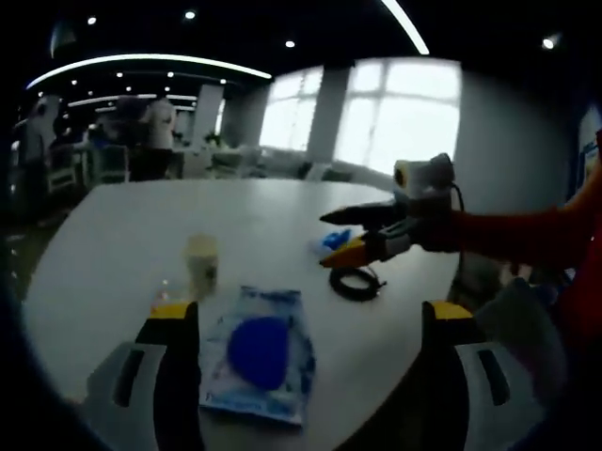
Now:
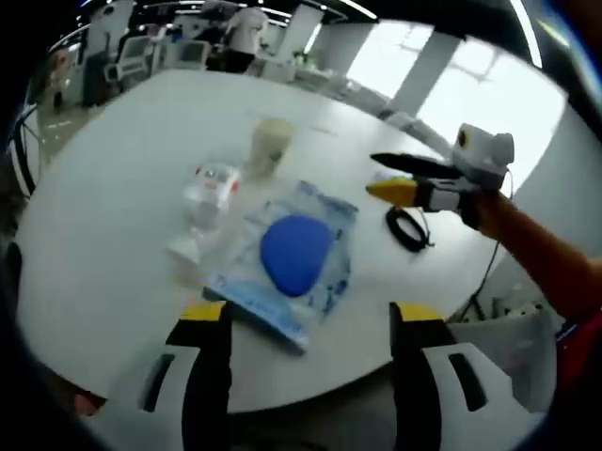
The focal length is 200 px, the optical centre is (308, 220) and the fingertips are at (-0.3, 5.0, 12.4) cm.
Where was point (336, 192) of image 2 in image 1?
[276, 280]
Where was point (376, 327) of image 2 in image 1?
[358, 382]
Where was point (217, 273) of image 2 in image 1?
[204, 392]
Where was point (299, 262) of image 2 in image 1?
[267, 358]
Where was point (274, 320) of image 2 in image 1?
[264, 412]
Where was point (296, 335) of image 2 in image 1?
[288, 417]
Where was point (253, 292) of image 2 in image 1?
[238, 396]
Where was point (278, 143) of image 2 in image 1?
[209, 260]
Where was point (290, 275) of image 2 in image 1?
[263, 372]
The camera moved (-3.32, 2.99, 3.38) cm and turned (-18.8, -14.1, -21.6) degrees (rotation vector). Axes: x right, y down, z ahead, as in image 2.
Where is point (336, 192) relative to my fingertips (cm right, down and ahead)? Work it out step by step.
In image 1: (276, 280)
Lens distortion: too large to triangulate
Depth: about 35.1 cm
Right of the camera = (x - centre x) * depth / focal length = (336 - 308) * 35.1 / 200 = 4.9 cm
Down from the camera = (y - centre y) * depth / focal length = (192 - 220) * 35.1 / 200 = -4.9 cm
Offset = (right, down, depth) - fingertips = (4.9, -4.9, 35.1) - (-0.3, 5.0, 12.4) = (5.2, -9.9, 22.7) cm
Between the fingers? no
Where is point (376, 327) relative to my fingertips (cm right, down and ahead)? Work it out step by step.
In image 1: (358, 382)
Lens distortion: too large to triangulate
Depth: about 20.2 cm
Right of the camera: about 8.0 cm
Down from the camera: about 12.7 cm
Offset = (right, down, depth) - fingertips = (8.0, 12.7, 20.2) - (-0.3, 5.0, 12.4) = (8.3, 7.7, 7.8) cm
Between the fingers? no
